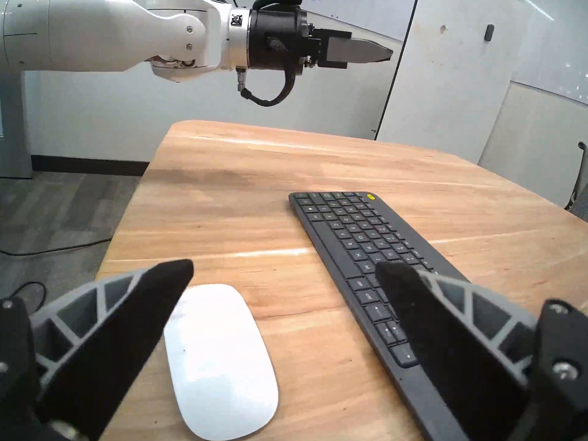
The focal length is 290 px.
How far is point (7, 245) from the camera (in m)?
1.075
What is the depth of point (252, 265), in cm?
26.7
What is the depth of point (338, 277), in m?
0.261
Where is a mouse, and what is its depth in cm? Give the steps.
Position in the image: (220, 362)
Edges: (170, 374), (267, 349)
Size in the image = sqrt((267 - 170)^2 + (374 - 349)^2) = 100 px
Real size ≈ 5.8 cm
Distance from the camera = focal length * real size / size in the image = 290 * 5.8 / 100 = 16.8 cm
